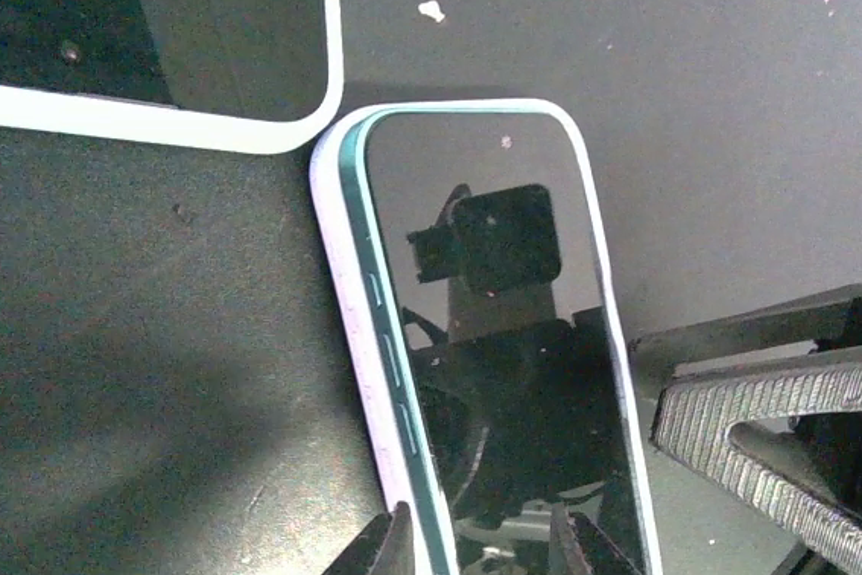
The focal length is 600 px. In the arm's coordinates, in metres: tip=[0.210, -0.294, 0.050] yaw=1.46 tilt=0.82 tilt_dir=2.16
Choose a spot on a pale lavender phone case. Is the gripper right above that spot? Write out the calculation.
Pale lavender phone case: pixel (379, 399)
Going straight down, the gripper lands at: (354, 496)
Gap right in the picture ≈ 0.002 m
Gap up in the picture ≈ 0.022 m
Picture right, in the arm's axes = (cos(yaw), sin(yaw)) = (cos(1.46), sin(1.46)) = (0.111, 0.994)
Picture up, in the arm's axes = (-sin(yaw), cos(yaw)) = (-0.994, 0.111)
Move = gap right × picture right + gap up × picture up = 0.002 × (0.111, 0.994) + 0.022 × (-0.994, 0.111) = (-0.022, 0.004) m
Target = tip + move = (0.210, -0.294) + (-0.022, 0.004) = (0.188, -0.290) m
Distance to move = √((-0.022)² + 0.004²) = 0.022 m
Lined up (within 0.02 m)? 0.022 ≥ 0.02, so no
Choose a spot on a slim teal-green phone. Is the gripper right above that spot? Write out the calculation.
Slim teal-green phone: pixel (491, 318)
Going straight down, the gripper lands at: (354, 496)
Gap right in the picture ≈ 0.027 m
Gap up in the picture ≈ 0.040 m
Picture right, in the arm's axes = (cos(yaw), sin(yaw)) = (cos(1.46), sin(1.46)) = (0.111, 0.994)
Picture up, in the arm's axes = (-sin(yaw), cos(yaw)) = (-0.994, 0.111)
Move = gap right × picture right + gap up × picture up = 0.027 × (0.111, 0.994) + 0.040 × (-0.994, 0.111) = (-0.037, 0.031) m
Target = tip + move = (0.210, -0.294) + (-0.037, 0.031) = (0.173, -0.263) m
Distance to move = √((-0.037)² + 0.031²) = 0.048 m
Lined up (within 0.02 m)? 0.048 ≥ 0.02, so no
